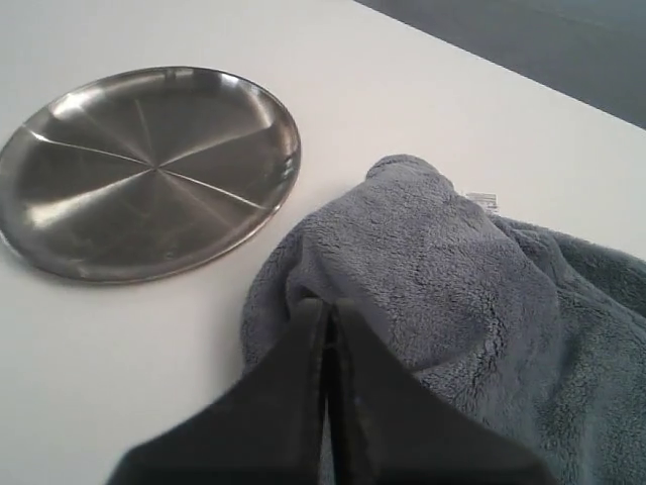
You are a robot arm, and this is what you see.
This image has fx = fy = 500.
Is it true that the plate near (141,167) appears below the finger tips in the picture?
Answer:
no
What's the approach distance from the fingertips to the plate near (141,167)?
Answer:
34.5 centimeters
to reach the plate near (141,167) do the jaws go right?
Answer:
no
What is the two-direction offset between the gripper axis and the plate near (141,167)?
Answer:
left 16.2 centimeters and down 3.8 centimeters
